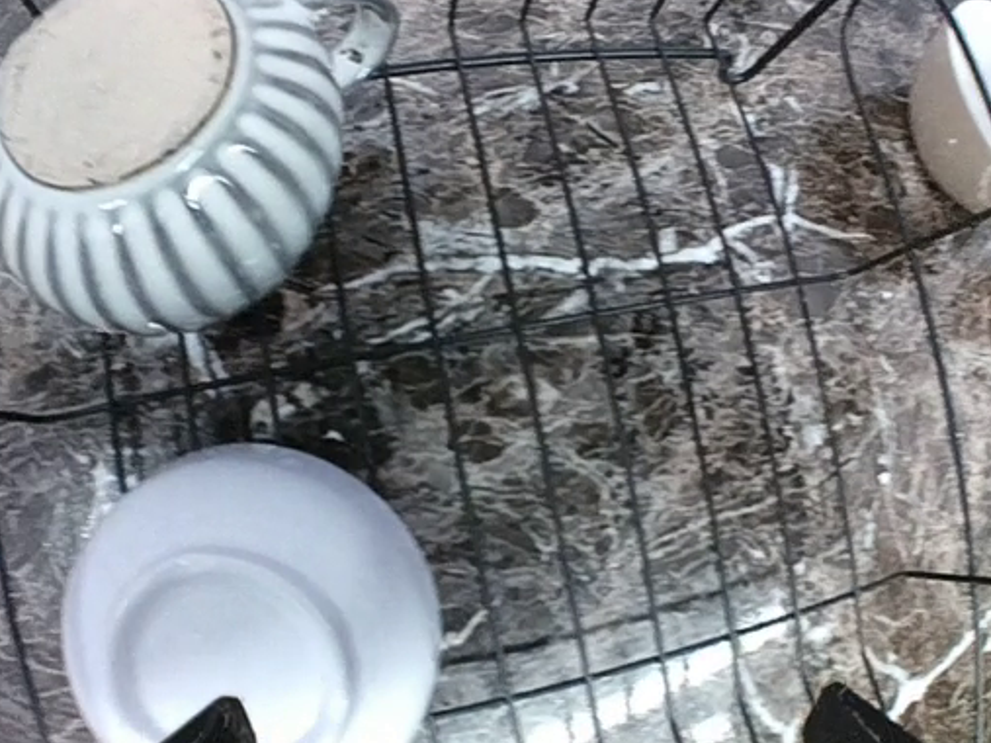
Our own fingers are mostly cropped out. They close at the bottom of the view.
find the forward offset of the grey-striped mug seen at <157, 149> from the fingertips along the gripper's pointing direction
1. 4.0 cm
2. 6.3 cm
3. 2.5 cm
2
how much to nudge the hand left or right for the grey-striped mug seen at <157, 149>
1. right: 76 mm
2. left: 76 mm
2
